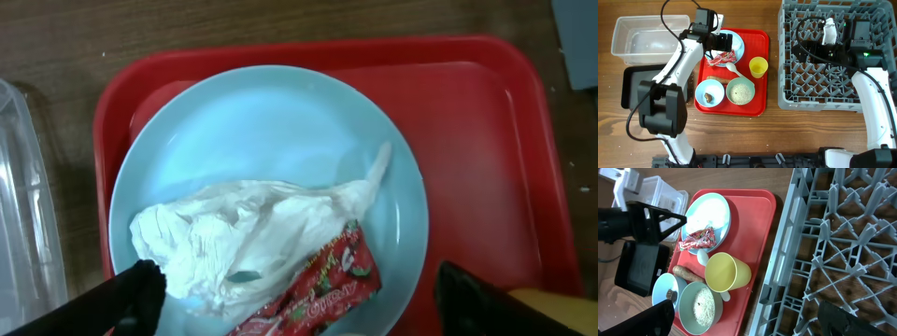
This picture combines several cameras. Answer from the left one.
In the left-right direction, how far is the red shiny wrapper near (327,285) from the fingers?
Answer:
About 0.6 inches to the right.
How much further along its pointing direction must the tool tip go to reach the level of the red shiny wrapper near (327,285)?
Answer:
About 1.9 inches along the axis.
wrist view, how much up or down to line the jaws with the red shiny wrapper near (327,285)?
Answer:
A correction of 2.2 inches down.
